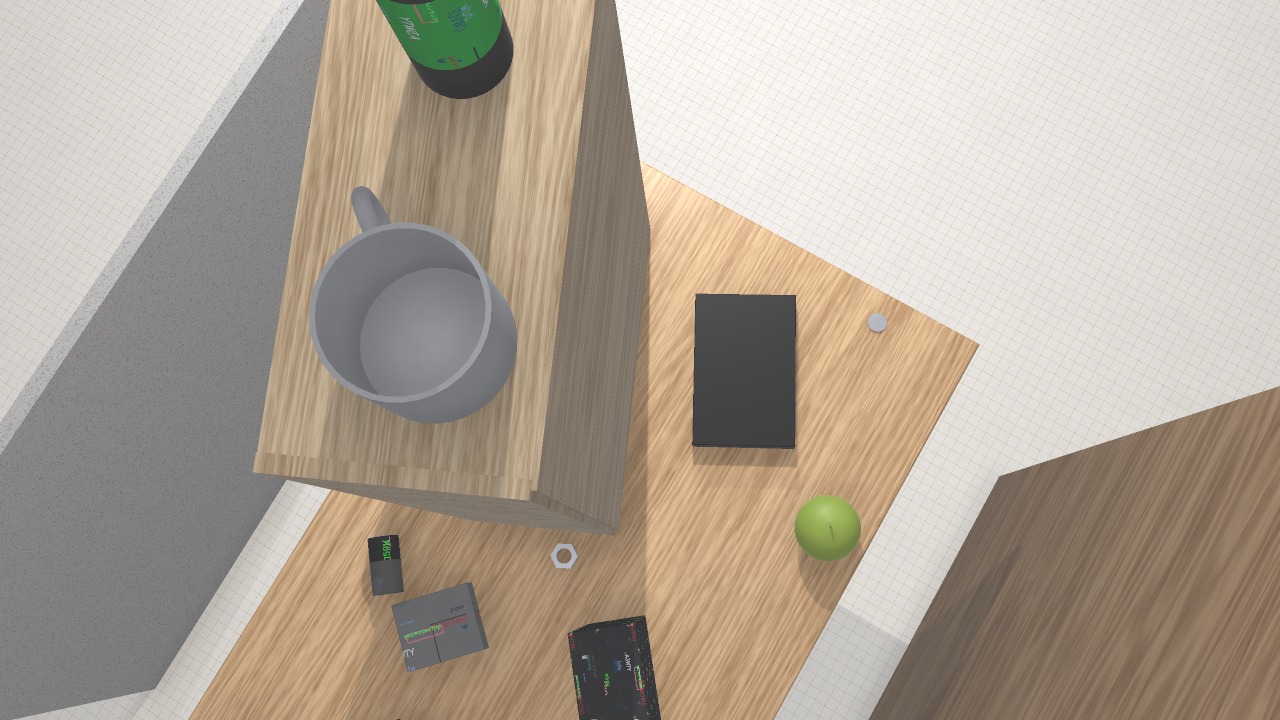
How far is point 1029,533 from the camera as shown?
1.492 m

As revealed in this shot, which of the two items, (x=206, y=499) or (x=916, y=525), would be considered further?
(x=916, y=525)

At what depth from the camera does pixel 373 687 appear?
1.232 metres

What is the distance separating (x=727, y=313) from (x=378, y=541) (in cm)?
44.9

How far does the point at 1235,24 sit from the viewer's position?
199.7 centimetres

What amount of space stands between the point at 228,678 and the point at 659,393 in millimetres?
558

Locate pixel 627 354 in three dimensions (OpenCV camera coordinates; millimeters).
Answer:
(-12, -5, 1150)

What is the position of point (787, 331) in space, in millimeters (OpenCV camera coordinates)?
(161, -31, 1256)

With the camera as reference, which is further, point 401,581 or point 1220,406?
point 401,581

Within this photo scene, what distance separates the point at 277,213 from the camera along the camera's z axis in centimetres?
144.6

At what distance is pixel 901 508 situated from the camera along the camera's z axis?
1.879 meters

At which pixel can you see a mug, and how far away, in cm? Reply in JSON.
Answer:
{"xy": [411, 319], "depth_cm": 65.1}

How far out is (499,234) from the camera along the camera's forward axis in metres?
0.662

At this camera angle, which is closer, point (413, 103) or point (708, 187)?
point (413, 103)

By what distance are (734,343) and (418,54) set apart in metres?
0.686

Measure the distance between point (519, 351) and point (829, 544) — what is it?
61.8 centimetres

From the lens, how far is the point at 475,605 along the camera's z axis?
4.030 feet

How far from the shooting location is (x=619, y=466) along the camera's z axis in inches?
46.43

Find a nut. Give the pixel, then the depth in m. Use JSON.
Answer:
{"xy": [557, 551], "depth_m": 1.234}
